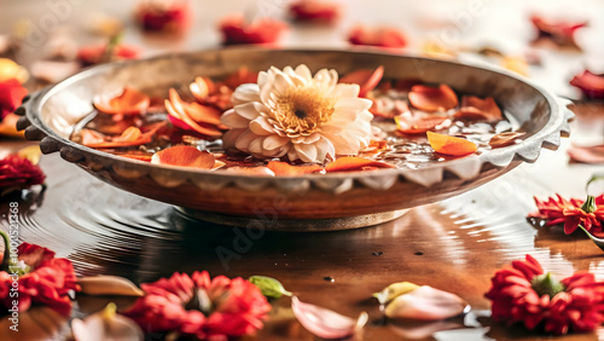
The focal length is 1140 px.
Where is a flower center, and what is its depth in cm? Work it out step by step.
Position in the image: (303, 110)
Opposite edges: (276, 115), (332, 105)
Apparent span = √((332 - 276)² + (115 - 105)²) = 57 px
Real span ≈ 3.1 cm
Depth = focal length · real span / apparent span = 1140 · 3.1 / 57 = 62.0 cm
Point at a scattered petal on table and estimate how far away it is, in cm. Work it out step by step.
Position in the image: (425, 305)
Opposite edges: (385, 307), (466, 302)
Apparent span = √((466 - 385)² + (307 - 302)²) = 81 px
Real span ≈ 3.7 cm
Depth = focal length · real span / apparent span = 1140 · 3.7 / 81 = 52.1 cm
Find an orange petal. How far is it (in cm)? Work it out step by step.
Position in the image: (354, 165)
Opposite edges: (325, 167), (395, 167)
Apparent span = 395 - 325 = 70 px
Real span ≈ 3.5 cm
Depth = focal length · real span / apparent span = 1140 · 3.5 / 70 = 57.0 cm
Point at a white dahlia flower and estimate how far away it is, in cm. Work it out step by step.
Position in the image: (298, 116)
Opposite edges: (222, 116), (372, 116)
Apparent span = 372 - 222 = 150 px
Real span ≈ 8.0 cm
Depth = focal length · real span / apparent span = 1140 · 8.0 / 150 = 60.8 cm
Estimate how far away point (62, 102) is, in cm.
67.3
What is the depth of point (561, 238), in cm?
59.9
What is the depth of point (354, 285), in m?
0.543
